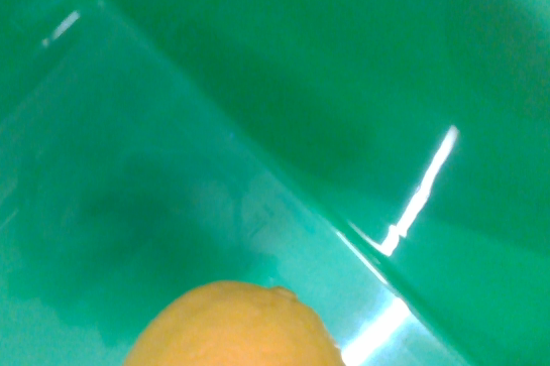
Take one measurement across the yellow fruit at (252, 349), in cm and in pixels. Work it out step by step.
Actual span ≈ 4.5 cm
Endpoints: (132, 349), (338, 349)
Span in pixels = 338 - 132 = 206 px
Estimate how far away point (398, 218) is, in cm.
18.0
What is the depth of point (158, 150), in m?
0.20
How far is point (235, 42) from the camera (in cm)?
16.6
